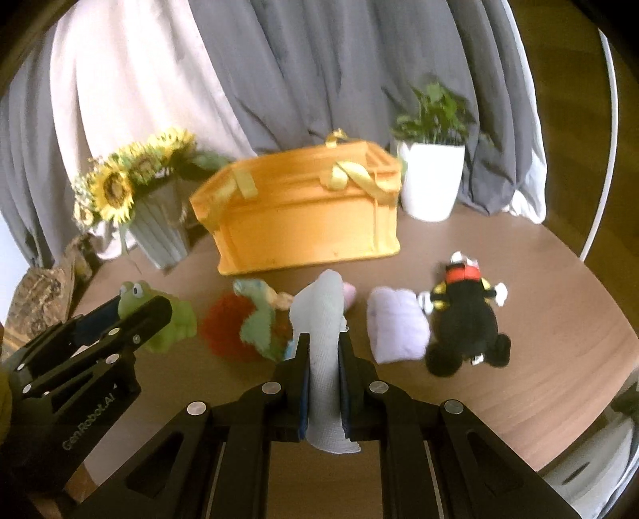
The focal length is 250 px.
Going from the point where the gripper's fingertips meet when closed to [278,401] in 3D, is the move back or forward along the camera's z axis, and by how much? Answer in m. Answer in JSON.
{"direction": "back", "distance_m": 0.060}

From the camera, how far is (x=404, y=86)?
0.40 m

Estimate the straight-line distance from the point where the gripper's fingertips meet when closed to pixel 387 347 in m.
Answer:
0.12

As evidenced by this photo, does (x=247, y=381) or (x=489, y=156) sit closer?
(x=247, y=381)

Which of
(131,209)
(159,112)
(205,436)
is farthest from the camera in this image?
(159,112)

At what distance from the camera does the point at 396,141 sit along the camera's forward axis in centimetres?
37.9

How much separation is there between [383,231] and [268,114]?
0.35 m

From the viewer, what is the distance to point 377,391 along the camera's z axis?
70 millimetres

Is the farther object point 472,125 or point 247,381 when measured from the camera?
point 472,125

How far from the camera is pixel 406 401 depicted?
6.4 centimetres

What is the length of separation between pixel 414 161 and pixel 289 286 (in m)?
0.29

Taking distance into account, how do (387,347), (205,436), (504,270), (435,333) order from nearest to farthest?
(205,436) → (387,347) → (435,333) → (504,270)

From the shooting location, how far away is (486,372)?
205 millimetres

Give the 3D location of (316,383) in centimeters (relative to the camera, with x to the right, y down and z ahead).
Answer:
(-0.3, 4.6, 9.6)

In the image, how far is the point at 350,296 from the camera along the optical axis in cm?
29.0

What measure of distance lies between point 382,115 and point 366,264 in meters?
0.33

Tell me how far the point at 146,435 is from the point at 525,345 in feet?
1.51

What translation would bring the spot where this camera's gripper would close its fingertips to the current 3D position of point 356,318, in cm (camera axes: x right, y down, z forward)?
(3.8, 1.6, 16.1)

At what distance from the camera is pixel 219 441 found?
57 millimetres

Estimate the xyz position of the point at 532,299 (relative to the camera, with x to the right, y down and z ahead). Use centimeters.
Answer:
(30.6, 3.6, 26.2)

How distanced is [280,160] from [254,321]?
32.2 centimetres

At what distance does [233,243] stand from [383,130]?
0.39 metres

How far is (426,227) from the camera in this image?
1.408 feet

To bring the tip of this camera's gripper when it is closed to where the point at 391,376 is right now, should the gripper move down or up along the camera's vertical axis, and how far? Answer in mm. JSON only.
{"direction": "down", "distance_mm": 66}

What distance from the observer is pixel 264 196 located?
295 mm

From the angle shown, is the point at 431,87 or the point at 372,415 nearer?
the point at 372,415

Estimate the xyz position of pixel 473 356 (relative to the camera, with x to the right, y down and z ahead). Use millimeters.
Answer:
(150, 82, 204)
